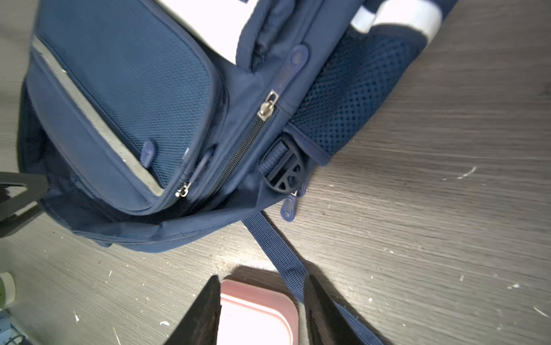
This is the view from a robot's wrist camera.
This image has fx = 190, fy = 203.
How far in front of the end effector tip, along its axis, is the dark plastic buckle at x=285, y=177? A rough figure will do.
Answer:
Approx. 5 centimeters.
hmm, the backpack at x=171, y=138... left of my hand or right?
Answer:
Left for the backpack at x=171, y=138.
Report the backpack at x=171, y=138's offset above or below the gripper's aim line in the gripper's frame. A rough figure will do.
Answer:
You'd move 5 centimeters up.
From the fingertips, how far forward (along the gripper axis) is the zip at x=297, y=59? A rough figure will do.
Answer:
7 centimeters ahead.
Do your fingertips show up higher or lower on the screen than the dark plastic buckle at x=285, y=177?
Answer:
In the 2D image, the fingertips appear lower than the dark plastic buckle at x=285, y=177.
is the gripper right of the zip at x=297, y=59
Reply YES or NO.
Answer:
NO.
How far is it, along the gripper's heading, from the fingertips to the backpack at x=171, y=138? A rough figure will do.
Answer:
Roughly 8 centimeters.
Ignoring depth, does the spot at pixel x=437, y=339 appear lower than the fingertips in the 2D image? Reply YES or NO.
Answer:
YES.
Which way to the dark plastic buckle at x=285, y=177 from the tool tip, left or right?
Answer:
Right for the dark plastic buckle at x=285, y=177.
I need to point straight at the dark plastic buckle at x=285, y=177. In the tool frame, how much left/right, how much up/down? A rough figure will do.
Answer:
It's 1 centimeter right and 3 centimeters up.
